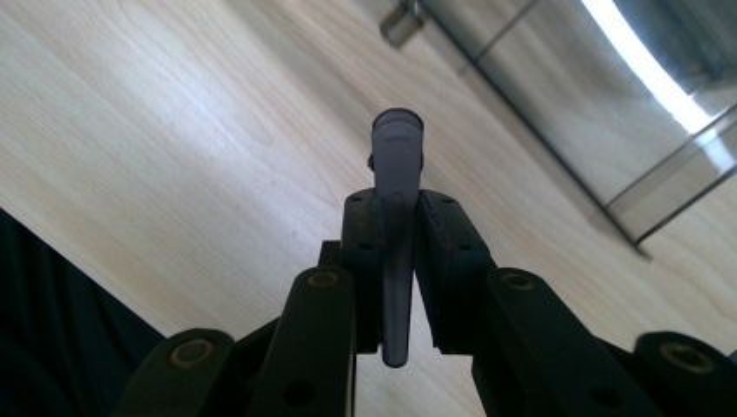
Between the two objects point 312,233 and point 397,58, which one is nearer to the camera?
point 397,58

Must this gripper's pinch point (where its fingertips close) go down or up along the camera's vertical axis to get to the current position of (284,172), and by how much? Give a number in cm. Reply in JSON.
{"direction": "up", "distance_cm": 2.6}

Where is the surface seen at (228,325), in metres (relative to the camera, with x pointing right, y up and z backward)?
(-0.085, -0.072, -0.231)

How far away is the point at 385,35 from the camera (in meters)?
0.190

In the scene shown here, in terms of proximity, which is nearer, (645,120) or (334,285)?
(334,285)

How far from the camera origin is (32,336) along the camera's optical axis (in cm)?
30.9

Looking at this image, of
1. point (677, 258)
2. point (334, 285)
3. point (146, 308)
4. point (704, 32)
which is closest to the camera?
point (334, 285)

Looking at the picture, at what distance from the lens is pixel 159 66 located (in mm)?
198

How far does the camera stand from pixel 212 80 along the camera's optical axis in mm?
198

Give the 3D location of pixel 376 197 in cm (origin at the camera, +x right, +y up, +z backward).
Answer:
(0.2, 0.3, -9.6)

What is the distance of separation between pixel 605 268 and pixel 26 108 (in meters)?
0.334

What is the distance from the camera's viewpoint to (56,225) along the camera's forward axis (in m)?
0.221

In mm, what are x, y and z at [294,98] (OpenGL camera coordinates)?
(-38, 58, -198)

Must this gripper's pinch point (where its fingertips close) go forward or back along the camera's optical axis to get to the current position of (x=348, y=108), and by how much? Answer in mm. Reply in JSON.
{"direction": "forward", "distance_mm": 86}

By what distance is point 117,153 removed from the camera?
209 mm

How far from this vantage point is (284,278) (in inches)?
8.75

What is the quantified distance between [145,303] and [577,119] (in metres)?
0.269

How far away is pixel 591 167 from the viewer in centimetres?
20.0

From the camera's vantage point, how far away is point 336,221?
21.3 centimetres

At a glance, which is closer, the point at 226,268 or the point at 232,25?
the point at 232,25

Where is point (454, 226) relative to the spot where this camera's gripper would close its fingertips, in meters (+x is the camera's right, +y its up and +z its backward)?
(0.010, 0.002, 0.030)

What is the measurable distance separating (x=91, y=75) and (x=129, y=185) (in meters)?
0.061

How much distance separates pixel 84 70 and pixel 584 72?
261 mm

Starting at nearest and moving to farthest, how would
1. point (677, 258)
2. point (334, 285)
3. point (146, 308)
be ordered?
point (334, 285) < point (677, 258) < point (146, 308)

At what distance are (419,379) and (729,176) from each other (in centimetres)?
20.5

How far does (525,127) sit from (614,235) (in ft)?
0.261

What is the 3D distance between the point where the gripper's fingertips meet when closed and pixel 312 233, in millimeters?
110
